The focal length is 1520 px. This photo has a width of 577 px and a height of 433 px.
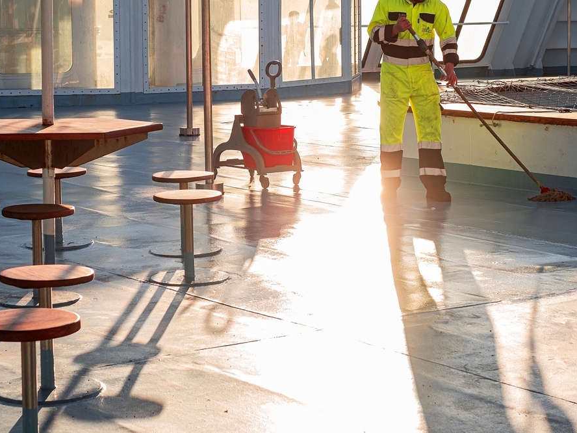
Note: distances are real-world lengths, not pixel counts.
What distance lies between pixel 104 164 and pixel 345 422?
1088cm

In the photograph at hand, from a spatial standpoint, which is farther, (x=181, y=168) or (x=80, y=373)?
(x=181, y=168)

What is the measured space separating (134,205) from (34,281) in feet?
22.1

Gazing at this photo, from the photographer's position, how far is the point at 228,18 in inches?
1174

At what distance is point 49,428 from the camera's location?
16.0 feet

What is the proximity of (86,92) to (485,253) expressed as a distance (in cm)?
2004

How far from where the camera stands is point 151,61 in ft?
95.6

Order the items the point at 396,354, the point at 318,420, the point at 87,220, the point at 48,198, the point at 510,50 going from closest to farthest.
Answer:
the point at 318,420, the point at 396,354, the point at 48,198, the point at 87,220, the point at 510,50

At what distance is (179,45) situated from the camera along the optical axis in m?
29.5

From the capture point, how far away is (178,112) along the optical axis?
1004 inches

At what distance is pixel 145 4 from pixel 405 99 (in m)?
17.4

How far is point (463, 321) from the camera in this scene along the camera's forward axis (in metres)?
6.75

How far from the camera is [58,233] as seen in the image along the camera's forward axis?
9311mm

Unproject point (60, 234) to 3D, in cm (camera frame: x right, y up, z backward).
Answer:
(-140, -11, -932)

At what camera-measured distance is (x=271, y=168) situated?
13.0m

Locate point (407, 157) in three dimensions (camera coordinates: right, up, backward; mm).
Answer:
(1165, 584, -14928)

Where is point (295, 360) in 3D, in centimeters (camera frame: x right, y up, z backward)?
(3, -56, -588)

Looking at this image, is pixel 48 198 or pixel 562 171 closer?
pixel 48 198

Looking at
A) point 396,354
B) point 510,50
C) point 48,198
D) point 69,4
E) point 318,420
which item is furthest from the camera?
point 510,50

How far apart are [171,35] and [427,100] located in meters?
18.1

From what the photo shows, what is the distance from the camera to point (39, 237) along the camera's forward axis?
667cm

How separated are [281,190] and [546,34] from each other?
1118 inches
